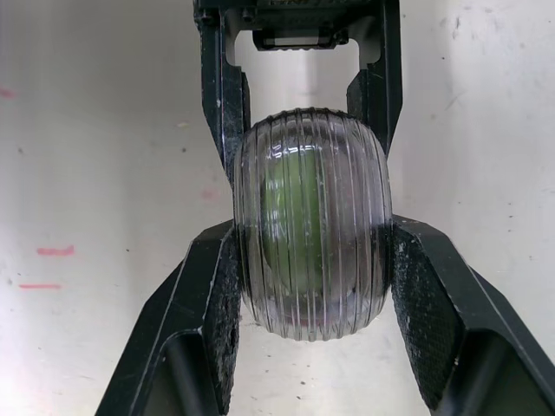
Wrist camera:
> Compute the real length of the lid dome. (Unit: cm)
Approximately 6.5 cm.
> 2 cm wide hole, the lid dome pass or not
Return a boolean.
False
